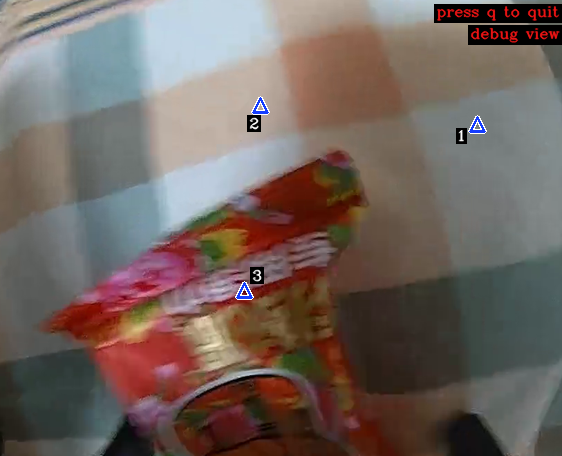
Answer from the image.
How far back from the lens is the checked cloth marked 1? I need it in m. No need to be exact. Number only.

0.10

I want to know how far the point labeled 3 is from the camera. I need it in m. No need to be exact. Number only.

0.08

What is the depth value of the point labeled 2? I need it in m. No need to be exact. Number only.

0.11

